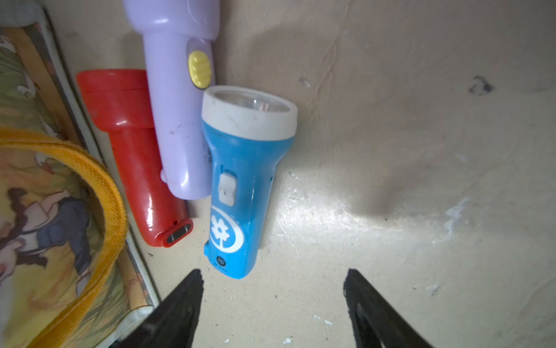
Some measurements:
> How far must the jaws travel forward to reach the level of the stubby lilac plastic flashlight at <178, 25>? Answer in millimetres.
About 47 mm
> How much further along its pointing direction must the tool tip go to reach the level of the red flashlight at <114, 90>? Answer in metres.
About 0.06 m
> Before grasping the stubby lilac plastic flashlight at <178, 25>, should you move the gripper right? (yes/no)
No
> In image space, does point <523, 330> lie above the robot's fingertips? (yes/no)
No
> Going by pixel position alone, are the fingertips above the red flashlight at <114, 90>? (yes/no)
No
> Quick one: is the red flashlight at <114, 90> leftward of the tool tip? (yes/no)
Yes
